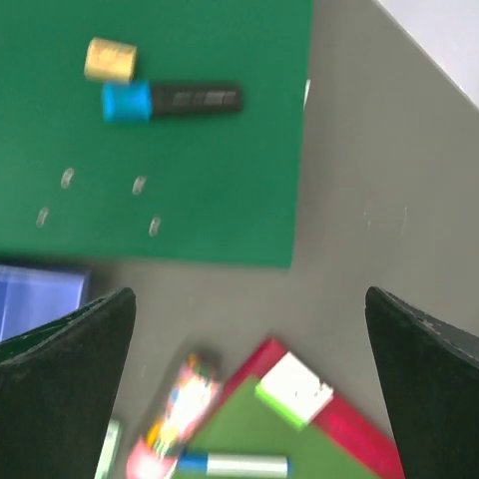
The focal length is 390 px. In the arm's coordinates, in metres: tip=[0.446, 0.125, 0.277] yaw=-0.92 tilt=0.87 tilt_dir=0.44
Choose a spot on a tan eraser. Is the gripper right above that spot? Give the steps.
Tan eraser: at (110, 62)
Where the gripper would land: (198, 260)
Gap right in the picture ≈ -0.069 m
Gap up in the picture ≈ 0.151 m
Picture right, in the arm's axes = (cos(yaw), sin(yaw)) = (cos(-0.92), sin(-0.92)) = (0.606, -0.796)
Picture up, in the arm's axes = (-sin(yaw), cos(yaw)) = (0.796, 0.606)
Move = gap right * picture right + gap up * picture up = -0.069 * (0.606, -0.796) + 0.151 * (0.796, 0.606) = (0.078, 0.146) m
New position = tip + move = (0.446, 0.125) + (0.078, 0.146) = (0.524, 0.271) m
Distance to move = sqrt(0.078^2 + 0.146^2) = 0.166 m
Lined up (within 0.02 m)? 0.166 >= 0.02, so no
